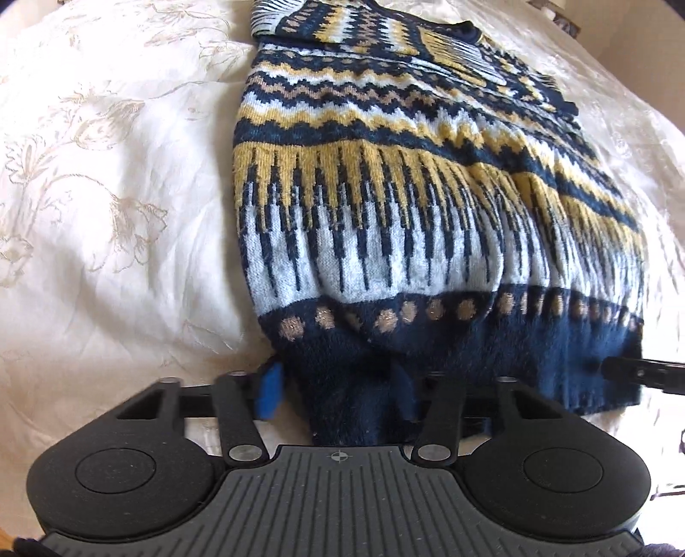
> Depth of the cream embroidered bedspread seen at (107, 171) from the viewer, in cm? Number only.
11.9
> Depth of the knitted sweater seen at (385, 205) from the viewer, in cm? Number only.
14.0
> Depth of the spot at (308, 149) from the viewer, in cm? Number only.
15.1
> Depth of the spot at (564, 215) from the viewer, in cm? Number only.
17.7
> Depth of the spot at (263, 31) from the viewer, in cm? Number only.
20.6
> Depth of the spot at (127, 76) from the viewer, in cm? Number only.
15.6
